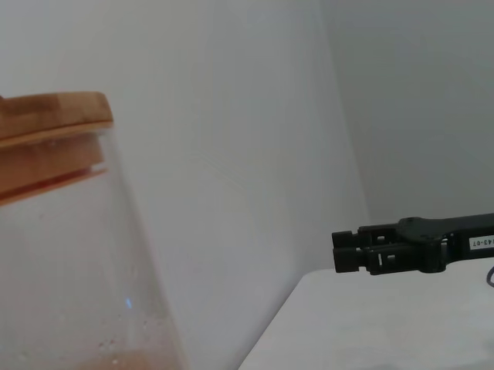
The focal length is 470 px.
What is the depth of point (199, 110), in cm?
58.0
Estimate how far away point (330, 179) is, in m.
0.95
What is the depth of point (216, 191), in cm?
59.3
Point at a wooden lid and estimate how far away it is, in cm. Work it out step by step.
Location: (47, 116)
Endpoints: (52, 93), (56, 136)
Span in the image = sqrt((56 - 52)^2 + (136 - 93)^2) = 43 px
True span ≈ 1.5 cm
Depth = focal length * true span / span in the image = 470 * 1.5 / 43 = 16.4 cm
